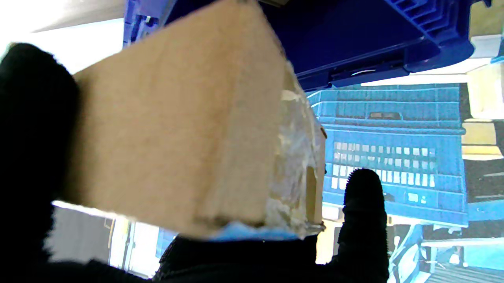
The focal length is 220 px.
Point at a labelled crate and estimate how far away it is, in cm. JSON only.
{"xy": [392, 124], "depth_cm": 28.2}
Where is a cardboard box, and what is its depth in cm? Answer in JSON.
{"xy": [175, 146], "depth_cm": 4.8}
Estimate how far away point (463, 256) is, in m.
0.224
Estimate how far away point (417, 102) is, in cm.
27.7
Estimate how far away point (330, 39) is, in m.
0.207
